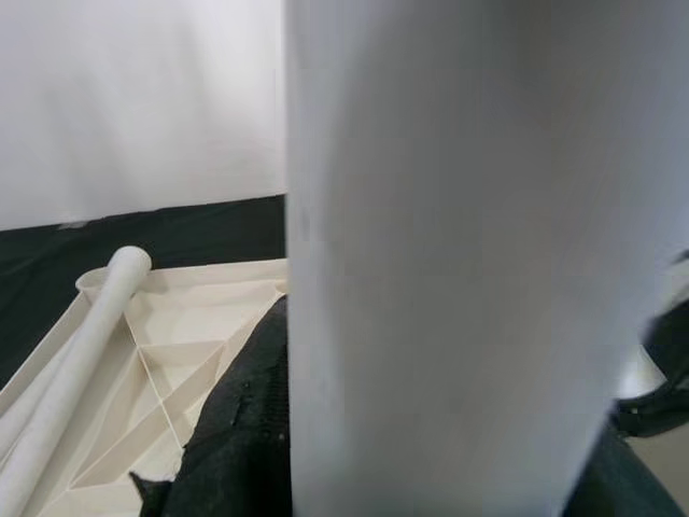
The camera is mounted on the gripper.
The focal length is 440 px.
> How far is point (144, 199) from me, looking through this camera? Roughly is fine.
82 cm
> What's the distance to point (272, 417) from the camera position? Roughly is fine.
6 cm
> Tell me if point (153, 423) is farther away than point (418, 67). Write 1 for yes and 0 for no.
1
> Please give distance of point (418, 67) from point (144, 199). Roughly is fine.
87 cm
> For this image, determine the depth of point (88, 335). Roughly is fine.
46 cm
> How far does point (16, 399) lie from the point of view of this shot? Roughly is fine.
40 cm
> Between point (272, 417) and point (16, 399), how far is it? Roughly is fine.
46 cm
